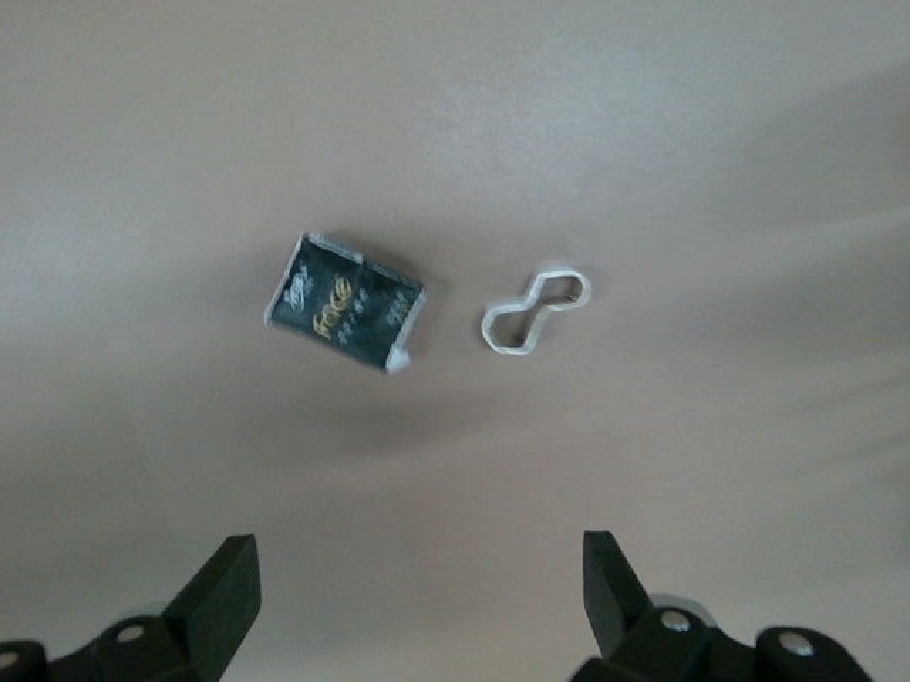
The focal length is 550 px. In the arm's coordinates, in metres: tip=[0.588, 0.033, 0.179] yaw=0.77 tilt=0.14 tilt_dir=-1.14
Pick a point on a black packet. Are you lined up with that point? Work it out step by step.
Black packet: pixel (344, 304)
Spot straight below the gripper: (451, 365)
Offset right in the picture: about -0.059 m
Offset up in the picture: about 0.044 m
Picture right, in the arm's axes = (cos(yaw), sin(yaw)) = (cos(0.77), sin(0.77)) = (0.718, 0.696)
Picture up, in the arm's axes = (-sin(yaw), cos(yaw)) = (-0.696, 0.718)
Move = offset right * picture right + offset up * picture up = -0.059 * (0.718, 0.696) + 0.044 * (-0.696, 0.718) = (-0.073, -0.009) m
Target = tip + move = (0.588, 0.033) + (-0.073, -0.009) = (0.515, 0.024) m
Length of the move = sqrt((-0.073)^2 + (-0.009)^2) = 0.074 m
Lined up (within 0.02 m)? 0.074 >= 0.02, so no
